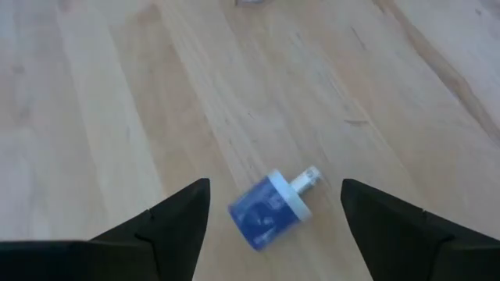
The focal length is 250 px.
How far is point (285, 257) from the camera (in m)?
0.145
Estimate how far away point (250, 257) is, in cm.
14.9
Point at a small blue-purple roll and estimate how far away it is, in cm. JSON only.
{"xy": [269, 209], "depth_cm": 12.5}
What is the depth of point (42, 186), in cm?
19.6
